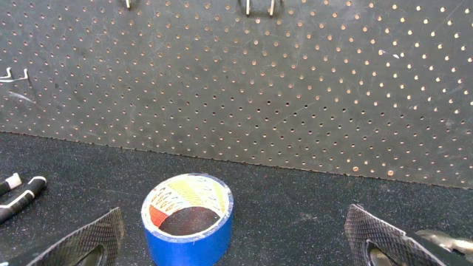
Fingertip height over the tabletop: 157 millimeters.
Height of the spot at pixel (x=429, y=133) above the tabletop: 83 millimeters.
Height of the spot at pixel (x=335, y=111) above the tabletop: 100 millimeters.
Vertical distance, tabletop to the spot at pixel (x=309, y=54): 171 millimeters.
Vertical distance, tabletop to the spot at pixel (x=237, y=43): 177 millimeters.
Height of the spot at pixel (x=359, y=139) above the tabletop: 63 millimeters.
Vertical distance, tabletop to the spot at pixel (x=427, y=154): 52 millimeters.
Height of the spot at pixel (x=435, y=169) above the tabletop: 30 millimeters.
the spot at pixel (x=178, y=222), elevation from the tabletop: 0 millimeters.
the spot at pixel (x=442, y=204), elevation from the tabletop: 0 millimeters.
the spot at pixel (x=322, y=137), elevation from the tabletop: 60 millimeters.
